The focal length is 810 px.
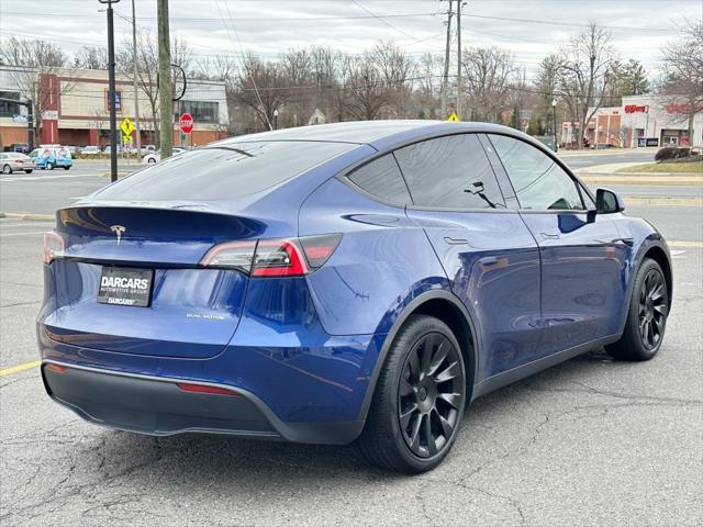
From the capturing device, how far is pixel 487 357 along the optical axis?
4273 millimetres

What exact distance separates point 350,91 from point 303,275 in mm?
77445

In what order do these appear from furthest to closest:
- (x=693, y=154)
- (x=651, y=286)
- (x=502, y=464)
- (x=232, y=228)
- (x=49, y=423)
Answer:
1. (x=693, y=154)
2. (x=651, y=286)
3. (x=49, y=423)
4. (x=502, y=464)
5. (x=232, y=228)

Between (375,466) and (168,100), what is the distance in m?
18.1

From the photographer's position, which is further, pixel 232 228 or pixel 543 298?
pixel 543 298

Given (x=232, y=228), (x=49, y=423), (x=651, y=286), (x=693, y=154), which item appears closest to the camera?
(x=232, y=228)

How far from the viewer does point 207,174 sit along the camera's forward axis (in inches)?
159

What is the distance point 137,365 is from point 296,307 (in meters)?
0.73

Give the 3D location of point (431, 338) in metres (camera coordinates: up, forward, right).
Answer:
(-0.36, 3.84, 0.38)

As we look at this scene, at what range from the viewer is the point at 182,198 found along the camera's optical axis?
3.72 metres

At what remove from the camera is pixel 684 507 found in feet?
11.4

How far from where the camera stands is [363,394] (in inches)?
136

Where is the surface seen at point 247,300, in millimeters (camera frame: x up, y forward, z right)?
(-150, 3311, -424)

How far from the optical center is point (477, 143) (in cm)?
470

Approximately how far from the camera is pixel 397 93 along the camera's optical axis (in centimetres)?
7838

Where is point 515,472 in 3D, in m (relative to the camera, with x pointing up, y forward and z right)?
(-1.00, 3.88, 0.79)

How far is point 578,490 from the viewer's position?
3.67m

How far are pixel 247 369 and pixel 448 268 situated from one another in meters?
1.19

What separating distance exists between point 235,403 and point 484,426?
1805 millimetres

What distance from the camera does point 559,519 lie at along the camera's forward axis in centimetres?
336

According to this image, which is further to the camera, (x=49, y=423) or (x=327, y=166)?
(x=49, y=423)

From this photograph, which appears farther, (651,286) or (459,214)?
(651,286)

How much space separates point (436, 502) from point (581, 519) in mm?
611
